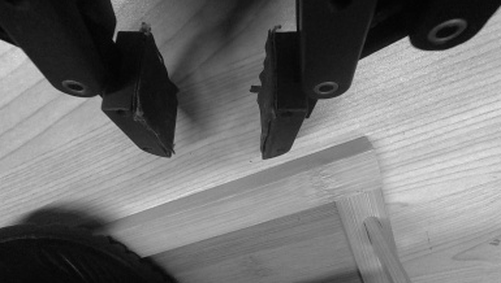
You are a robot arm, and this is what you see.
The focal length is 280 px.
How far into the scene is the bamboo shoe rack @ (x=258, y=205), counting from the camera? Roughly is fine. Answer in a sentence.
That's 12 centimeters.
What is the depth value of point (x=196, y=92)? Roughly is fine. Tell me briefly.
11 centimeters from the camera.
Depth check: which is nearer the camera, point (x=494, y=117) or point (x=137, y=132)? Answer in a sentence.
Point (x=137, y=132) is closer.
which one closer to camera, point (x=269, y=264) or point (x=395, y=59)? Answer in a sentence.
I'd say point (x=395, y=59).
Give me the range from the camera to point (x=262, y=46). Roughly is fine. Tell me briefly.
Looks like 10 centimeters.
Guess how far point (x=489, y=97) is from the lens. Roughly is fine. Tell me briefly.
Approximately 11 centimeters.
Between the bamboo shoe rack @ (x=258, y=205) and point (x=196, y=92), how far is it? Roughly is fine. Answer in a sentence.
My estimate is 5 centimeters.
